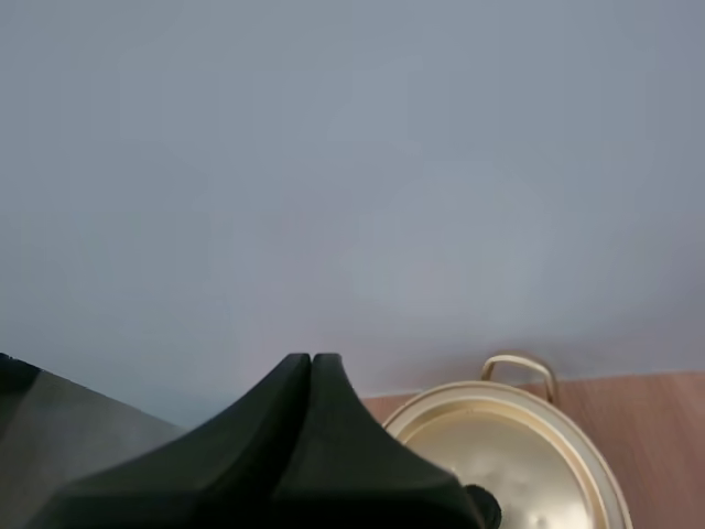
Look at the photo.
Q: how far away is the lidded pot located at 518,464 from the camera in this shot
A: ~28.1cm.
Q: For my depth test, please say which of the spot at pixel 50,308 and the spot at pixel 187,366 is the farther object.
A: The spot at pixel 187,366.
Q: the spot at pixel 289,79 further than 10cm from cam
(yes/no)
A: Yes.
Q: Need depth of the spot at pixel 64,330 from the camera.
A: ~33.5cm.
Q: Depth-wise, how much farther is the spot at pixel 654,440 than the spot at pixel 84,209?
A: ~10.0cm.
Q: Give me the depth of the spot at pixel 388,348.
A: ~34.1cm.
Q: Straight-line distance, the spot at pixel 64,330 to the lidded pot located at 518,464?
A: ~35.2cm.
